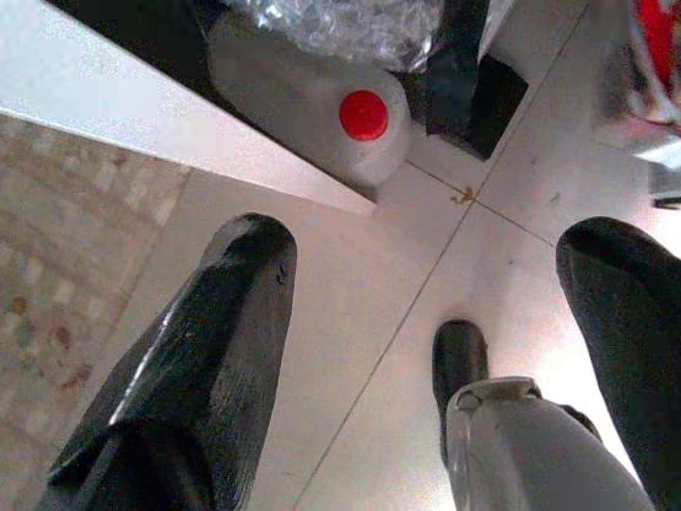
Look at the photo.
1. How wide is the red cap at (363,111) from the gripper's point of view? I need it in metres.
0.041m
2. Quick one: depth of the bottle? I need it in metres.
0.441m
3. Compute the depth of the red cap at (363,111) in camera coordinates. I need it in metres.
0.437m
